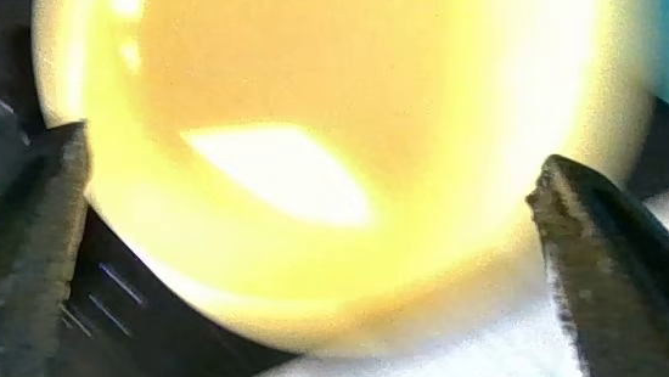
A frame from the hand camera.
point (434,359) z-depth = 10.3 inches
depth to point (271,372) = 9.5 inches
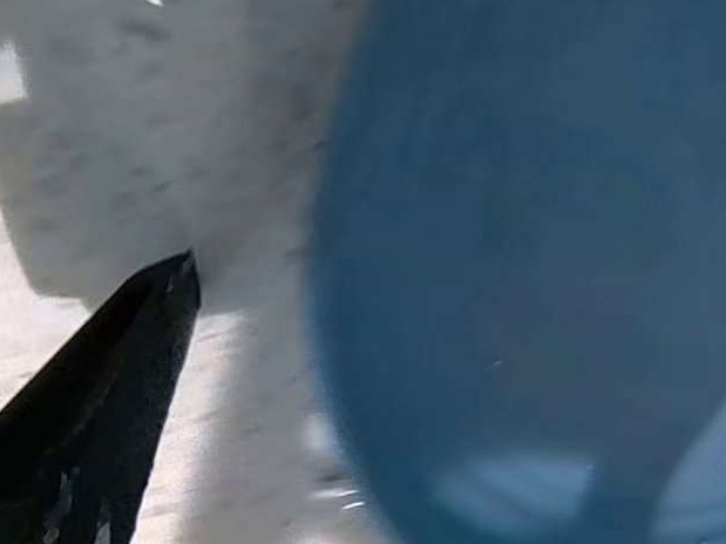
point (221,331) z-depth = 5.3 inches
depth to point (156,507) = 5.7 inches
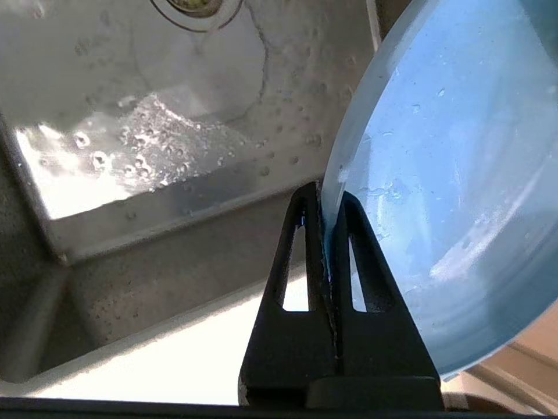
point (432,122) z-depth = 5.9 inches
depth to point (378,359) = 2.9 inches
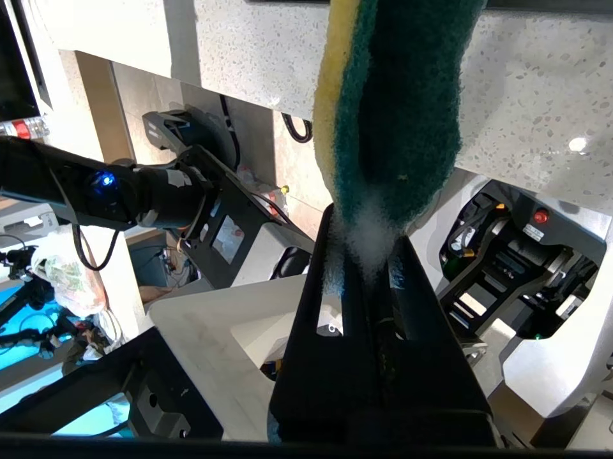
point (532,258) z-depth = 36.5 inches
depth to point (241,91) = 18.1 inches
